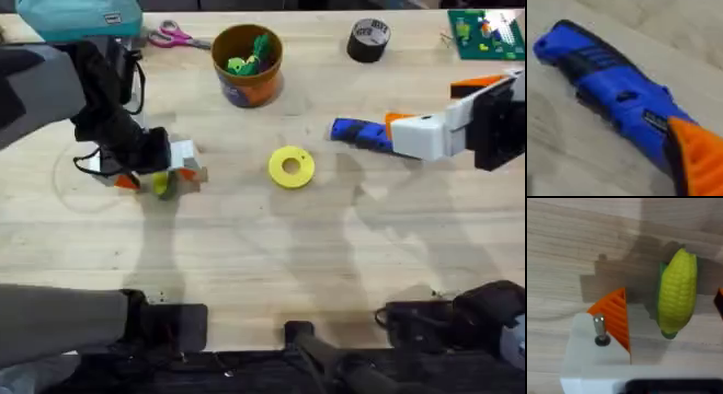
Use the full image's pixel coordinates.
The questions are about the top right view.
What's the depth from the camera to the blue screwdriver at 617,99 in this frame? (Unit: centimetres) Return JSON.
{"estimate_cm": 39.3}

